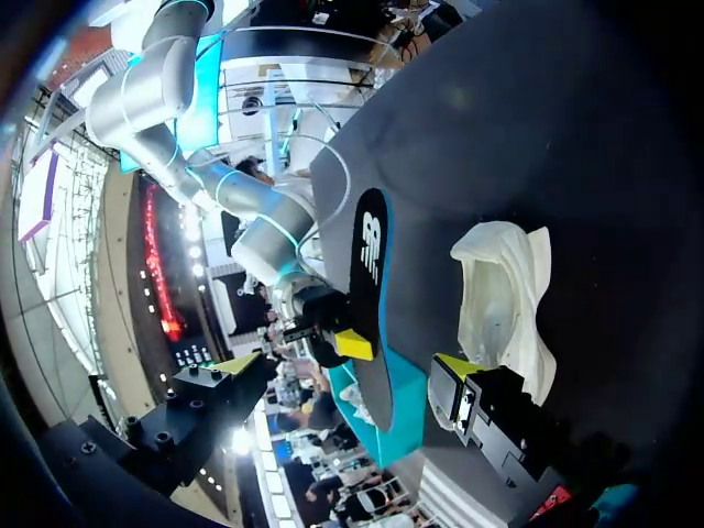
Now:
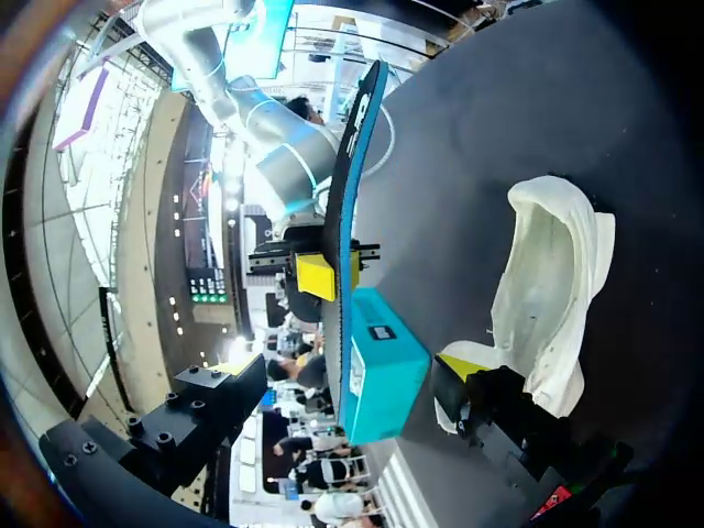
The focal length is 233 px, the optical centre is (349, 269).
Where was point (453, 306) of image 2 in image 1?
[433, 328]
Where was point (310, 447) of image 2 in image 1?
[341, 484]
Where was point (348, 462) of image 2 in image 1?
[383, 488]
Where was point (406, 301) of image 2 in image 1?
[391, 333]
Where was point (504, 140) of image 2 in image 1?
[443, 180]
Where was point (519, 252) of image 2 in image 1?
[470, 287]
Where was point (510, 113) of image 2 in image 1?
[445, 154]
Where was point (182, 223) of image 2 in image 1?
[154, 298]
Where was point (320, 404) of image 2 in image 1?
[337, 442]
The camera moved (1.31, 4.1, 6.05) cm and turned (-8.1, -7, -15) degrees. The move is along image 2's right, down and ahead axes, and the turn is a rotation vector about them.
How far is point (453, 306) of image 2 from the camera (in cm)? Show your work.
Same point in image 1: (433, 328)
Lens distortion: too large to triangulate
Estimated depth ~ 36.7 cm
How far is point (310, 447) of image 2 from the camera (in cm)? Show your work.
Same point in image 1: (341, 484)
Lens distortion: too large to triangulate
Estimated depth ~ 327.0 cm
